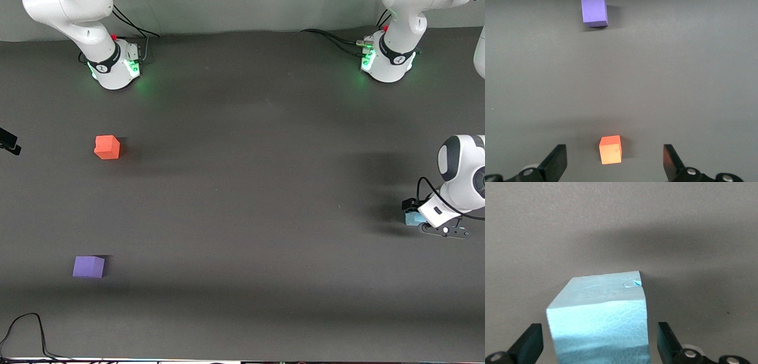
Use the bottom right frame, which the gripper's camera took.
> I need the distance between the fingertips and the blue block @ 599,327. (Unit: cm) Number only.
5.4
